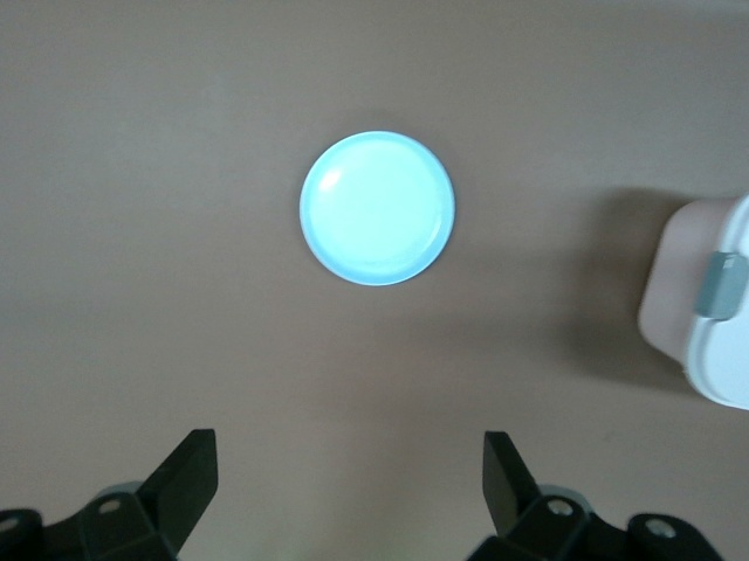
Before grasping, in my camera's picture, do I need to go up or down to point straight at the box @ x=714, y=304? Reply in plain English.
Move the hand up.
Work out how far left or right the box @ x=714, y=304 is from the claw. Reply in plain English.
From here, 33.7 cm to the right.
Give the depth of the box @ x=714, y=304 relative to the camera. Reply in plain English.
The box @ x=714, y=304 sits about 43.7 cm away.
